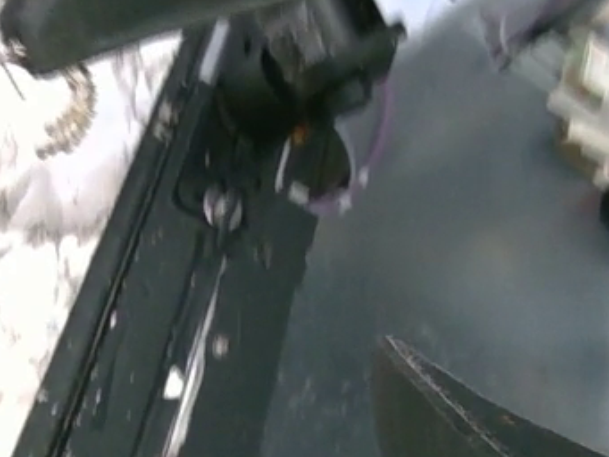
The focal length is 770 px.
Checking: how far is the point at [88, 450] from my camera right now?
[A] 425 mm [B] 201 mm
A
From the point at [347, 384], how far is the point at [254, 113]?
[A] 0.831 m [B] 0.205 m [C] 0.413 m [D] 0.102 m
B
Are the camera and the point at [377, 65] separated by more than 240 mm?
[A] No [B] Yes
B
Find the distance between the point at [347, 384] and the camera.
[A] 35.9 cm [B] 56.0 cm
B
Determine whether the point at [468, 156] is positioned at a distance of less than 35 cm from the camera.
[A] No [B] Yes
A
